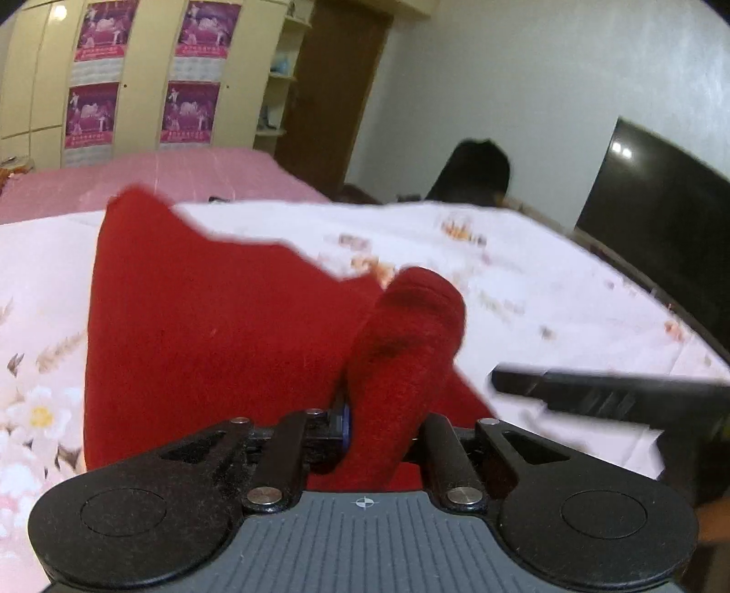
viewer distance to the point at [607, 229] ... 54 inches
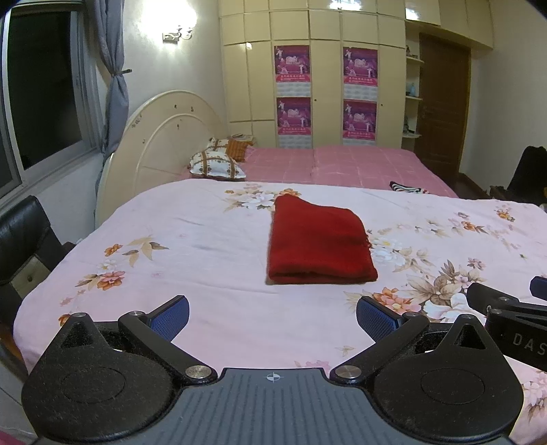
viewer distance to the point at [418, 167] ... 70 inches
